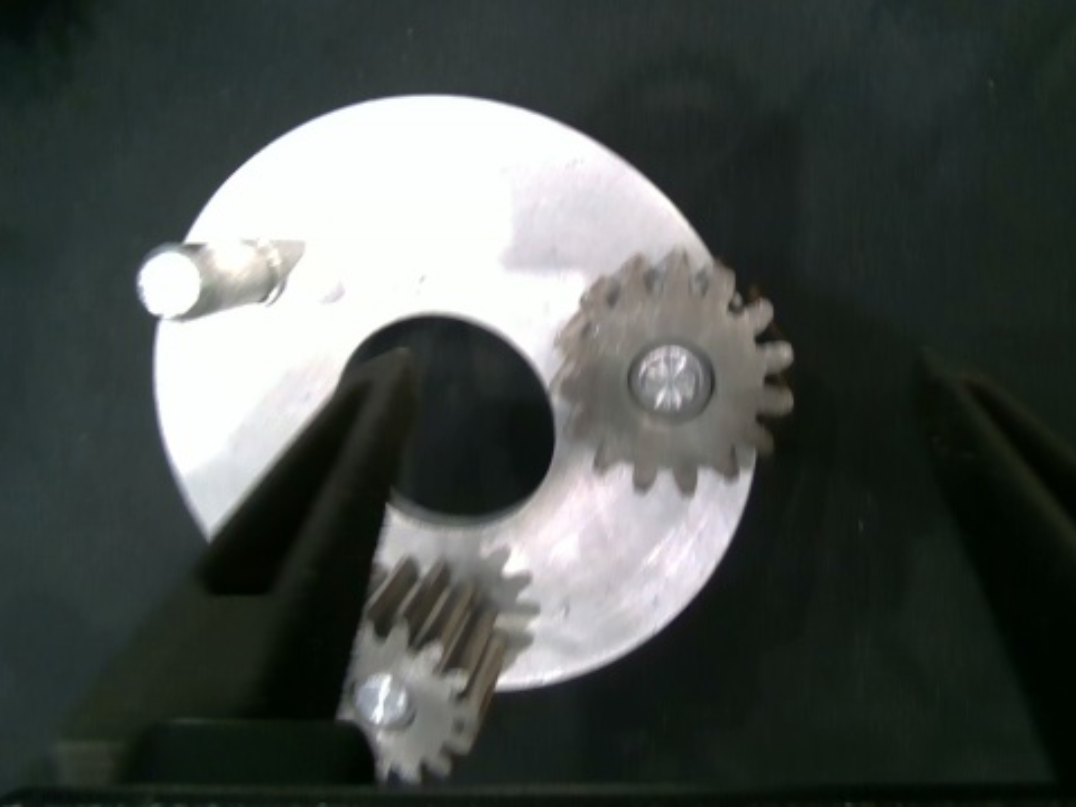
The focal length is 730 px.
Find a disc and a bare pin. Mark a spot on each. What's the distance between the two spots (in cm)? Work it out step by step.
Disc: at (272, 415), depth ≈ 16.7 cm
Bare pin: at (205, 274), depth ≈ 13.3 cm
Difference across the image ≈ 2.7 cm
Depth difference = 16.7 − 13.3 = 3.4 cm
Straight-line distance = √(difference across the image² + depth difference²) = √(2.7² + 3.4²) = 4.3 cm
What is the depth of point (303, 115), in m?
0.15
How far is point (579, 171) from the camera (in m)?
0.14
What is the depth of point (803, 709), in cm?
18.0
